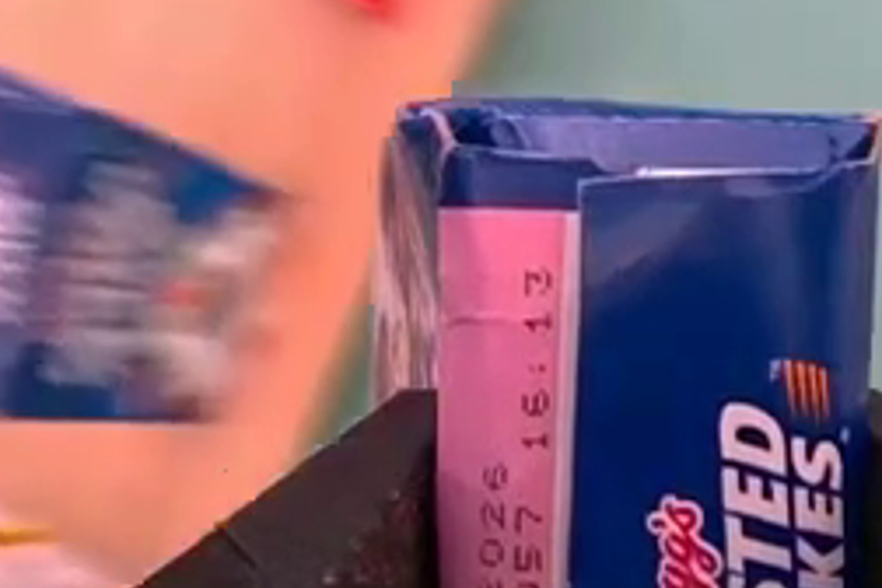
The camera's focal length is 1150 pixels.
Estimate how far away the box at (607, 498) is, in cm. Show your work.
Actual size ≈ 3.4 cm
Edge pixels: (440, 495), (864, 505)
Apparent size = √((864 - 440)² + (505 - 495)²) = 424 px
Depth = focal length × actual size / apparent size = 1150 × 3.4 / 424 = 9.2 cm
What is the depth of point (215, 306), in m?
0.317
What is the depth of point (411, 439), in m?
0.093
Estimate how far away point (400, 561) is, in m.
0.084
